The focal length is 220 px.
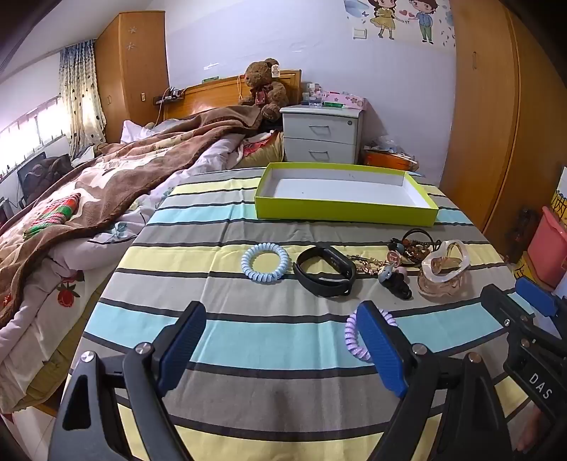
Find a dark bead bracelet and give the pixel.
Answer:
[411,248]

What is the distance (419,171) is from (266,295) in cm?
153.6

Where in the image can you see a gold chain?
(366, 264)

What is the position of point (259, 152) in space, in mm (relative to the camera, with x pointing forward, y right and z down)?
(1002, -101, -450)

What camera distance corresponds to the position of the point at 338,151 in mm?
1008

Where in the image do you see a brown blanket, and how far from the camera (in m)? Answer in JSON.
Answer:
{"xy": [106, 198], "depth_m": 0.519}

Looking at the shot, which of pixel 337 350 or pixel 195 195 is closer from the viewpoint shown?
pixel 337 350

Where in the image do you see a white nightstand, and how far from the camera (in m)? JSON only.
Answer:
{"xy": [320, 133], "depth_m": 0.983}

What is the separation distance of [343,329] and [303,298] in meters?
0.049

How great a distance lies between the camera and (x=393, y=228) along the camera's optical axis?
0.928ft

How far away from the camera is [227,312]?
7.62 inches

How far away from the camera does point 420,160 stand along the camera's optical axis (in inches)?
47.19

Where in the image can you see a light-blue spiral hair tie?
(265, 263)

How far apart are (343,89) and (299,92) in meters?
0.302

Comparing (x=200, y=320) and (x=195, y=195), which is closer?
(x=200, y=320)

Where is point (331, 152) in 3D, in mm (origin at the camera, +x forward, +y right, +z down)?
(1026, 263, -470)

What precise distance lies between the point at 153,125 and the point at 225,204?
1.986 meters

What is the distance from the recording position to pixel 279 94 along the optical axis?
1.043 metres

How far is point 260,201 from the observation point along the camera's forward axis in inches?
11.54

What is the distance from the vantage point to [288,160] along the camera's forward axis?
1154 millimetres

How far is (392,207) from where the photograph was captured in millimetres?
270

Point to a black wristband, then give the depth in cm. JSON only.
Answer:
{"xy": [325, 271], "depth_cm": 23.0}

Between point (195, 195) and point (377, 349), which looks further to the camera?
point (195, 195)
